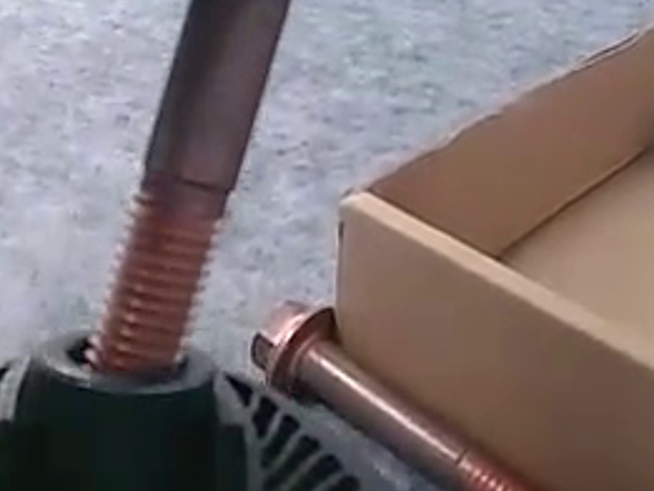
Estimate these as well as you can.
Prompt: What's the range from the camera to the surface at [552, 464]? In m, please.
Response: 0.196 m

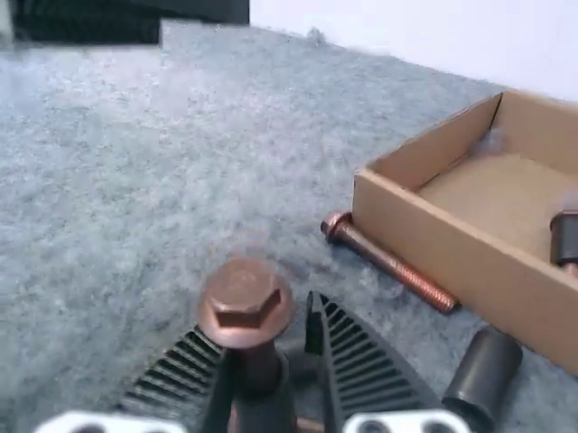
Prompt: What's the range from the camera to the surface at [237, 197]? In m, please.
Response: 0.246 m

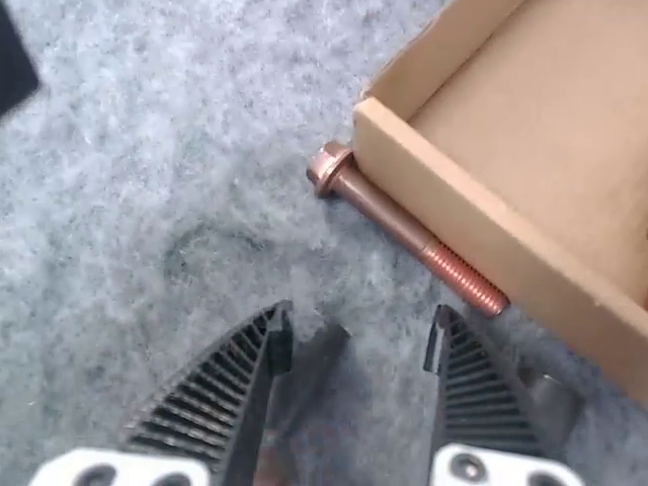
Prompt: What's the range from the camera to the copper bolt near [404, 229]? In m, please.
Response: 0.146 m

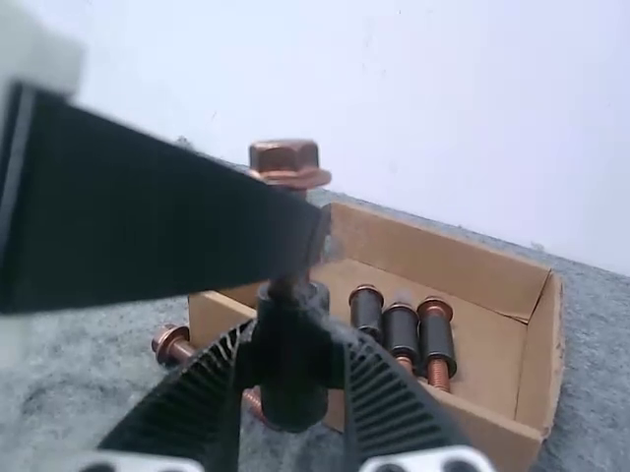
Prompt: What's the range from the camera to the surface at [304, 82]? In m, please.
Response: 0.469 m

